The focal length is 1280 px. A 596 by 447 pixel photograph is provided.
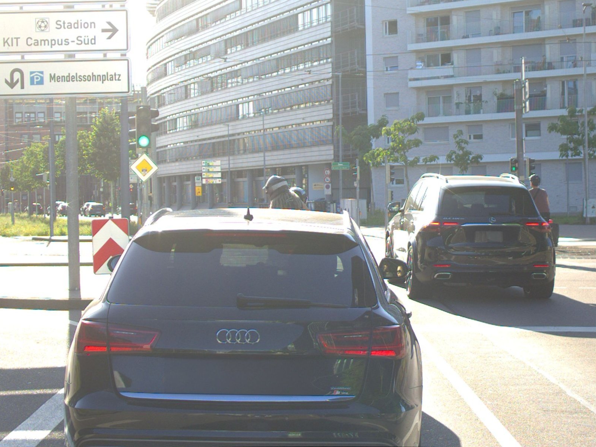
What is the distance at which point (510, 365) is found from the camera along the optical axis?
11.5 meters

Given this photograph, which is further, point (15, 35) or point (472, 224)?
point (15, 35)

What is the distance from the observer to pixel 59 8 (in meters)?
18.7

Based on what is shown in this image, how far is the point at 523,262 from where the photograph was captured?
16.8 m

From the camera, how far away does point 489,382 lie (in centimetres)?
1043

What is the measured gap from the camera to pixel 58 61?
18561 mm

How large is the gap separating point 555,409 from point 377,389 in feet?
12.2

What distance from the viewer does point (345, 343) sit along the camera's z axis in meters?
5.94

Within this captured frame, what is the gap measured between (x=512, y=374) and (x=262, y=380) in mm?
5485

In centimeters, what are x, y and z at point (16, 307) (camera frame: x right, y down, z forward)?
(-393, 116, 1790)

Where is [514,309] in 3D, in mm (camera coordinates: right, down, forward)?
(2841, 1120, 16746)

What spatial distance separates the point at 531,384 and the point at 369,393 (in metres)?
4.84

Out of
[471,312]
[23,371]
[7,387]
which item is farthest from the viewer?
[471,312]

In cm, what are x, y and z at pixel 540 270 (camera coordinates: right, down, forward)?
(320, 62, 1682)

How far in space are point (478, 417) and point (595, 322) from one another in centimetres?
674

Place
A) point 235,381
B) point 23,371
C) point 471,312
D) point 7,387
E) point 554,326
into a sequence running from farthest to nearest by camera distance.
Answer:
point 471,312 → point 554,326 → point 23,371 → point 7,387 → point 235,381

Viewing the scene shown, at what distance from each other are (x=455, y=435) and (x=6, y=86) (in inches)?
474

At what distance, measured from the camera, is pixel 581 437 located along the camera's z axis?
27.0ft

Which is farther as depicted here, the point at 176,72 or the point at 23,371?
the point at 176,72

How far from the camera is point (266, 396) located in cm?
599

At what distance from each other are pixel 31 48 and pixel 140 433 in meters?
13.5

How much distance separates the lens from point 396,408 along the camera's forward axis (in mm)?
5855

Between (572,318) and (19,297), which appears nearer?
(572,318)
